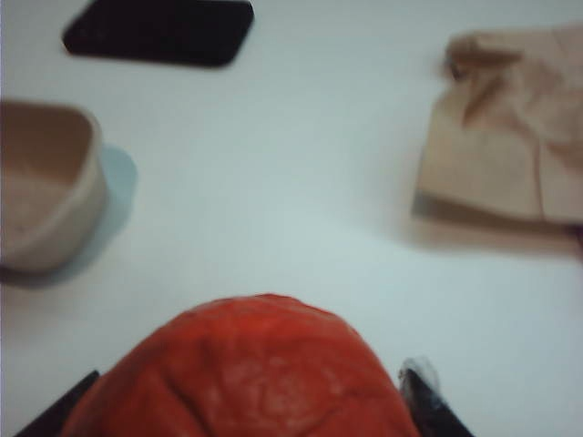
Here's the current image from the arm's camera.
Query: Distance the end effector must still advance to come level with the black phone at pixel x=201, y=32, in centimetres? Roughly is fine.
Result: Approximately 33 cm
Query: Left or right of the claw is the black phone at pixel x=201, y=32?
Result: Left
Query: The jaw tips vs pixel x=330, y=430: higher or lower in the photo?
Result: Higher
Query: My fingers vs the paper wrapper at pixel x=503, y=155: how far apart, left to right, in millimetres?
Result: Right 122 mm
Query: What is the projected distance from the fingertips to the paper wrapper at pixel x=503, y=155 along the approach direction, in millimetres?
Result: Approximately 158 mm
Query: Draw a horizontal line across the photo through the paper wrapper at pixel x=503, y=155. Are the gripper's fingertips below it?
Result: Yes
